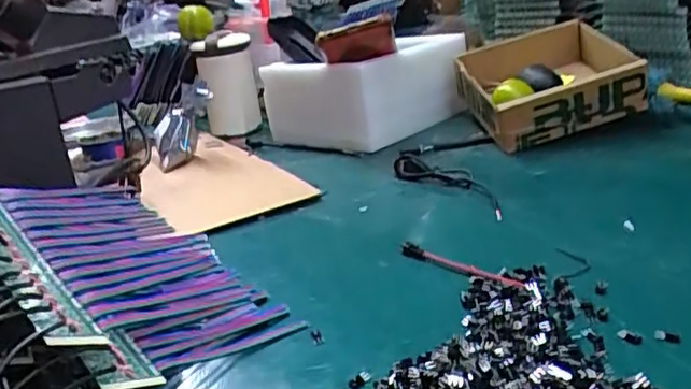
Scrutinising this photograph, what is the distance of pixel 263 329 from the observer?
40.3 centimetres

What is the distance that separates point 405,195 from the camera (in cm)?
59.3

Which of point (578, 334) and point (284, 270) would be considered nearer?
point (578, 334)

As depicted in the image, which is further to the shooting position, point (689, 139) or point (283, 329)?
point (689, 139)

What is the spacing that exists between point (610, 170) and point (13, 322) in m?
0.489

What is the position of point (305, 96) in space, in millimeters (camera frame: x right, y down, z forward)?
(-45, -110, 726)

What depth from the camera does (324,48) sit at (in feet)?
2.268

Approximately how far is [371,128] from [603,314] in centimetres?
35.7

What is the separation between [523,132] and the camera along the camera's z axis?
63.3 cm

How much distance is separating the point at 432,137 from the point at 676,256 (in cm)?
33.6

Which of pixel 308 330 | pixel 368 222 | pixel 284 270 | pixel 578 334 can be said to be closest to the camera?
pixel 578 334

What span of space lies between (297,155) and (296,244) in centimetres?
24.0

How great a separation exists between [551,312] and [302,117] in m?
0.429

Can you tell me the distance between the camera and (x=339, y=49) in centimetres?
68.1

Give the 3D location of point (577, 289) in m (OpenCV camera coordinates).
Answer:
(0.143, 0.059, 0.401)

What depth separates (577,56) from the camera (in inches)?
29.74

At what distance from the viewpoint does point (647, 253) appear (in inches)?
16.86

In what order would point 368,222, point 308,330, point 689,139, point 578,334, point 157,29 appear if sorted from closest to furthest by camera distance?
point 578,334 → point 308,330 → point 368,222 → point 689,139 → point 157,29

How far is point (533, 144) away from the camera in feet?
2.110

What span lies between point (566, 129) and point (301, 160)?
0.904 feet

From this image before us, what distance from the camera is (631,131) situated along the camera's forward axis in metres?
0.640

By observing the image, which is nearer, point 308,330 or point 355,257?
point 308,330

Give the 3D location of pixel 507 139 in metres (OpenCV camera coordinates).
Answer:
(0.159, -0.054, 0.637)
